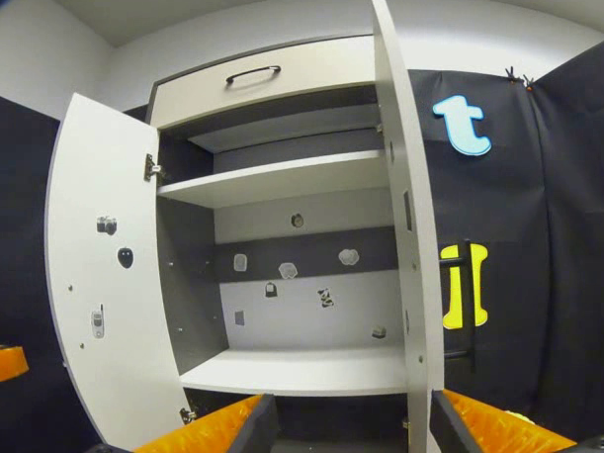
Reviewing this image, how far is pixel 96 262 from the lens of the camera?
452 mm

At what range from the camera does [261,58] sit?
0.64m

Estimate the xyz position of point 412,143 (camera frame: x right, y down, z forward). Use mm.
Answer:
(86, -76, 234)

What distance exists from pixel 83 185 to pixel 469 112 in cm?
105.1

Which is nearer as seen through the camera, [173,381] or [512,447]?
[512,447]

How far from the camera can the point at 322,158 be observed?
56.9 cm

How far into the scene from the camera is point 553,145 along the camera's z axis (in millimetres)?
781

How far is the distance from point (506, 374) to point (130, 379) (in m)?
1.04

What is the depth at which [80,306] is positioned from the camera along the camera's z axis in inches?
15.64

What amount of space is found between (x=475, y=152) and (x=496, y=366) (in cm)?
77.4

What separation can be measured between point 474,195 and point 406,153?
73.8cm

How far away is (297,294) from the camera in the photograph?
78.7cm

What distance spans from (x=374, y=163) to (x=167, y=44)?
144.4 centimetres

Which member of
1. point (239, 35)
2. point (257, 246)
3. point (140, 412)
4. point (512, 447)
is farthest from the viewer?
point (239, 35)

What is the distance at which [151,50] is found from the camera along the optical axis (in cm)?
127.8

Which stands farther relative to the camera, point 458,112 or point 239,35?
point 239,35

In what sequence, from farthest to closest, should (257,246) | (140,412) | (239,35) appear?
(239,35), (257,246), (140,412)

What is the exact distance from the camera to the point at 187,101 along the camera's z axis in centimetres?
65.7

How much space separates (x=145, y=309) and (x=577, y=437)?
4.294 ft

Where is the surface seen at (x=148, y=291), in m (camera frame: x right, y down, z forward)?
(-0.307, 0.135, 0.562)

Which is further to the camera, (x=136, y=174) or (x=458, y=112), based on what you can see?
(x=458, y=112)

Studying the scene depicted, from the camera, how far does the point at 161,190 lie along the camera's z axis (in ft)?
2.13

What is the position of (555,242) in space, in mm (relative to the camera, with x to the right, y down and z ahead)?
(783, 38, 757)
